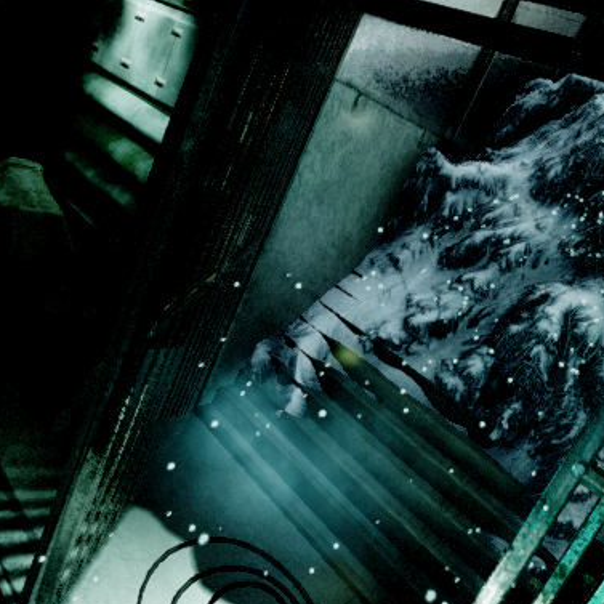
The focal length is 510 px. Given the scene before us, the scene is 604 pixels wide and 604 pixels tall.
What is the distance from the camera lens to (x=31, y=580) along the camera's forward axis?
214 cm

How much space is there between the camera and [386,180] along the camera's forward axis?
414 cm

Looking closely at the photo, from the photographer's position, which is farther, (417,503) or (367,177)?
(367,177)

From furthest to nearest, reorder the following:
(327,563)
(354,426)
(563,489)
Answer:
(354,426) > (327,563) > (563,489)

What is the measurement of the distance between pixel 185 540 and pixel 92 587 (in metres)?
0.52

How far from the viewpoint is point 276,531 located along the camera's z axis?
330 centimetres

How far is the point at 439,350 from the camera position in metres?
3.82

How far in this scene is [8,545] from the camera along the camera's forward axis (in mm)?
2647

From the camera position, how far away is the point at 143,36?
154 inches

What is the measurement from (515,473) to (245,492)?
174cm

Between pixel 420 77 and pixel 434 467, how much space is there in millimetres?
2813

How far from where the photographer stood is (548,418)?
3.22 metres

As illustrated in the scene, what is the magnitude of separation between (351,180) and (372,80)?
2.45 feet

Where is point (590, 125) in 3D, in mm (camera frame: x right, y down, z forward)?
(2271, -1387, 3712)

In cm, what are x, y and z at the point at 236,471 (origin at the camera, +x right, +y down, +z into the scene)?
(-42, 112, 363)

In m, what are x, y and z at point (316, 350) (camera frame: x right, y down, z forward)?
(0.13, 0.36, 4.11)

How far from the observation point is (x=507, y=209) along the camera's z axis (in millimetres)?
3986

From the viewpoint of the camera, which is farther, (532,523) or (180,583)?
(180,583)

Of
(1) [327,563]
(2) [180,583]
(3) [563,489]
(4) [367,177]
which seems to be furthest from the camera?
(4) [367,177]

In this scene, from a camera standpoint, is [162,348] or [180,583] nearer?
[180,583]

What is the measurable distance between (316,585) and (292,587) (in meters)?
0.15

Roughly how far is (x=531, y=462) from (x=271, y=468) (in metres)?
1.73

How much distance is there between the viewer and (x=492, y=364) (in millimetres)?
3465
